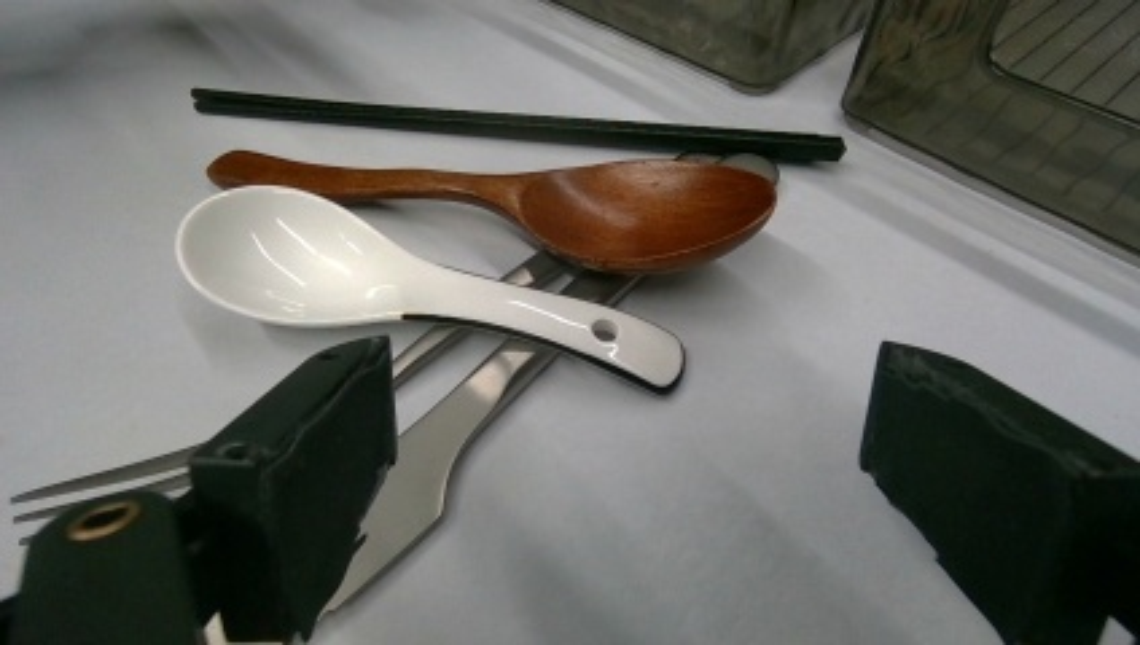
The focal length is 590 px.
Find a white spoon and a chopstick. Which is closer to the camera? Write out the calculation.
White spoon: at (283, 256), depth ≈ 15.7 cm
Chopstick: at (786, 146), depth ≈ 18.0 cm
Comparison: 15.7 < 18.0
Answer: white spoon
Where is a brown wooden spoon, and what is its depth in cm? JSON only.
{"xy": [646, 216], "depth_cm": 14.6}
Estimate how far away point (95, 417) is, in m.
0.146
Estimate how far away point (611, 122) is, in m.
0.196
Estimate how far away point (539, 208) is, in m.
0.155
